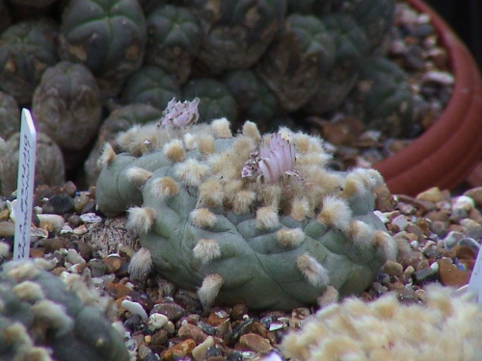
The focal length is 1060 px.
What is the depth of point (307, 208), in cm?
33.5
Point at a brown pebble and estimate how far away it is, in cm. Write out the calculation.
Pixel: (254, 343)
Opposite edges: (239, 339), (272, 348)
Size in the image = sqrt((272 - 239)^2 + (348 - 339)^2) = 34 px
Real size ≈ 1.0 cm
Distance = focal length * real size / size in the image = 1060 * 1.0 / 34 = 31.2 cm
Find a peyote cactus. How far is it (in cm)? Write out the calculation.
Pixel: (244, 212)
Opposite edges: (102, 168), (391, 258)
Size in the image = sqrt((391 - 102)^2 + (258 - 168)^2) = 303 px
Real size ≈ 9.6 cm
Distance = focal length * real size / size in the image = 1060 * 9.6 / 303 = 33.6 cm
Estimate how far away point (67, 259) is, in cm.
35.2
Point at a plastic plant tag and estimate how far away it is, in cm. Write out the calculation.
Pixel: (25, 186)
Opposite edges: (21, 257), (29, 111)
Size in the image = sqrt((29 - 21)^2 + (257 - 111)^2) = 146 px
Real size ≈ 4.4 cm
Distance = focal length * real size / size in the image = 1060 * 4.4 / 146 = 31.9 cm
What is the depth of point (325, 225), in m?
0.334
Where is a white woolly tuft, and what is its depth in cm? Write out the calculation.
Pixel: (52, 316)
Opposite edges: (33, 304), (71, 328)
Size in the image = sqrt((71 - 33)^2 + (328 - 304)^2) = 45 px
Real size ≈ 1.1 cm
Distance = focal length * real size / size in the image = 1060 * 1.1 / 45 = 25.9 cm
